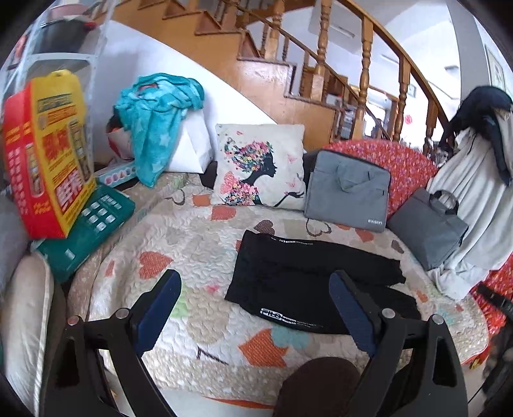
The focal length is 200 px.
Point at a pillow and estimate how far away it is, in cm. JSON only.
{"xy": [259, 158], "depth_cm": 71.9}
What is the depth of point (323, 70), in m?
0.729
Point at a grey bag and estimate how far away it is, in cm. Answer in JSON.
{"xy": [348, 189], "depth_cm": 72.5}
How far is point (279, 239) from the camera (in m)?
0.619
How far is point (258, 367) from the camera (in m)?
0.296
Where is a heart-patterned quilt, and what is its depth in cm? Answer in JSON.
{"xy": [212, 349], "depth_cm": 30.2}
